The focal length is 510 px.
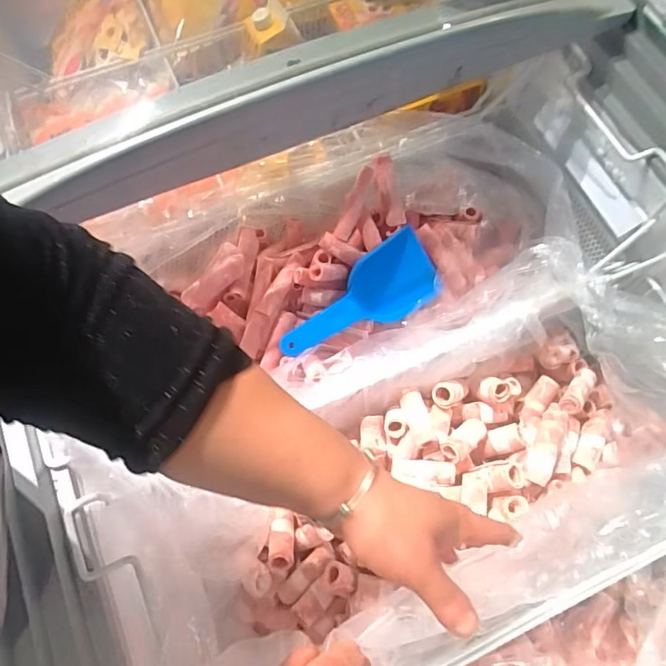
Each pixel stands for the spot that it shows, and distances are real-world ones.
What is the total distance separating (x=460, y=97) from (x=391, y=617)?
675 millimetres

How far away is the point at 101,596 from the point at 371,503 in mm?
241

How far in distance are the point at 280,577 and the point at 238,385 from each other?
332 mm

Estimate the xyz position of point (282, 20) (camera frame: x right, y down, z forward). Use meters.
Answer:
(-0.073, -0.451, 0.741)

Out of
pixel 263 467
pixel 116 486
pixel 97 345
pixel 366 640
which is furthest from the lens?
pixel 116 486

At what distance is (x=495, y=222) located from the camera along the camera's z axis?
712 mm

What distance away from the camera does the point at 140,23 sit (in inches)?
31.12

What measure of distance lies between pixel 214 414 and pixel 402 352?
1.063 feet

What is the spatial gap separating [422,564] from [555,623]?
0.359 metres

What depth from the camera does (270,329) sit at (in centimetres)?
63.8

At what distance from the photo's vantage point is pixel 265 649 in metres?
0.433

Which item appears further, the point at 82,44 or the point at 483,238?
the point at 82,44

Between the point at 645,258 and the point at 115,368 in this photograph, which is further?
the point at 645,258

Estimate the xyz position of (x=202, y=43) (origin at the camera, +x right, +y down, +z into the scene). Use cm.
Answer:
(-19.8, -43.7, 77.5)

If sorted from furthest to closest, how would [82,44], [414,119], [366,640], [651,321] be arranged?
[82,44] > [414,119] > [651,321] > [366,640]

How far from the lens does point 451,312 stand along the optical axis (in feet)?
2.071

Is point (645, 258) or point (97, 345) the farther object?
point (645, 258)

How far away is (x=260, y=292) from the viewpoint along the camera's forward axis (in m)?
0.650

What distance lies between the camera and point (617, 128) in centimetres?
60.0

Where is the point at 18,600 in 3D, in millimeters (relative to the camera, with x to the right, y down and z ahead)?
(-225, 191, 367)

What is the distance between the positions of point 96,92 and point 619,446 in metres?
0.840

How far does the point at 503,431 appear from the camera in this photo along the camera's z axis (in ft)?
1.986

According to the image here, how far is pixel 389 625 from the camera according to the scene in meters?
0.420
